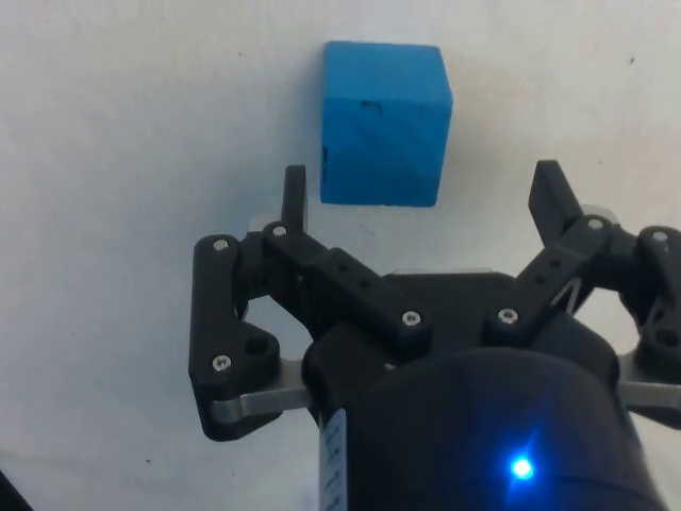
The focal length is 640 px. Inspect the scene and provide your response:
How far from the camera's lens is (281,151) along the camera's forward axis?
0.315 metres

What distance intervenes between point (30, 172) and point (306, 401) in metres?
0.247

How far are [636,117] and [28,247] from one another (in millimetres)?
320

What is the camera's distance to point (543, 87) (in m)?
0.292

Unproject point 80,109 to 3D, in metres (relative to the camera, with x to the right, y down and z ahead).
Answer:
(-0.121, -0.073, 0.302)

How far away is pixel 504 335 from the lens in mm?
132

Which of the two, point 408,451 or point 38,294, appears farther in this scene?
point 38,294

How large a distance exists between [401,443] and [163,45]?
23.1 centimetres

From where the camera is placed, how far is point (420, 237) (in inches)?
13.82

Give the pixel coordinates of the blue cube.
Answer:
(382,122)

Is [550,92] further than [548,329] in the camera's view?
Yes

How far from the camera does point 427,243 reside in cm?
35.3

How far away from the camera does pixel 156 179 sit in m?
0.328

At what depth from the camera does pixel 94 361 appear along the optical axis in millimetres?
423

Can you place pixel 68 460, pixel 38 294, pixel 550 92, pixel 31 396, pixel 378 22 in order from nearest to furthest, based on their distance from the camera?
pixel 378 22 < pixel 550 92 < pixel 38 294 < pixel 31 396 < pixel 68 460

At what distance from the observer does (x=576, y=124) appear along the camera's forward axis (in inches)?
11.96

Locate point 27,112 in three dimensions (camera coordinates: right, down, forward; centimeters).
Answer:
(-14.7, -7.2, 30.4)

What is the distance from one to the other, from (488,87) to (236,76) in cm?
11.3
